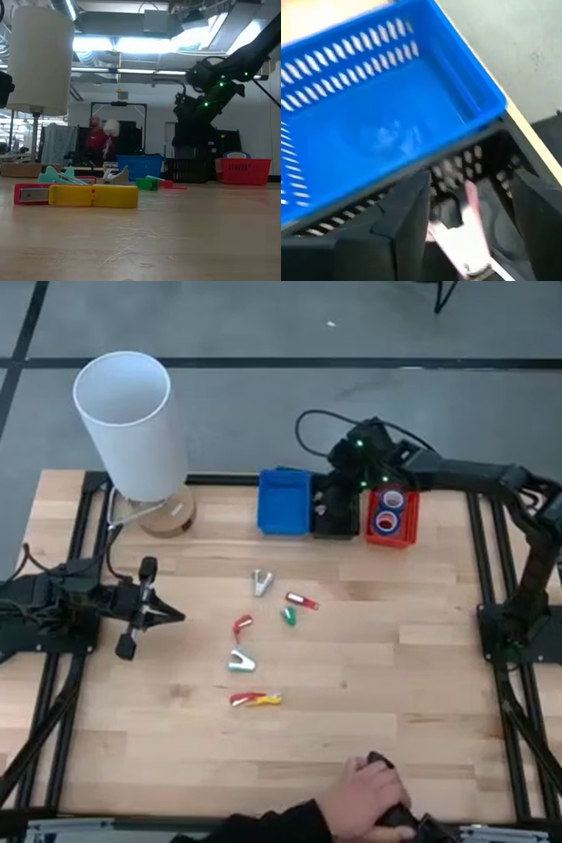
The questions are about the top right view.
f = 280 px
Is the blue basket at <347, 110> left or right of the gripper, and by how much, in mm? left 92mm
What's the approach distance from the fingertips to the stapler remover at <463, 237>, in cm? around 4.8cm
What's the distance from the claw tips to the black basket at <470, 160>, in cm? around 6.2cm
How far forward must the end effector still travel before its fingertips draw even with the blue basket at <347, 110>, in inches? around 4.8in
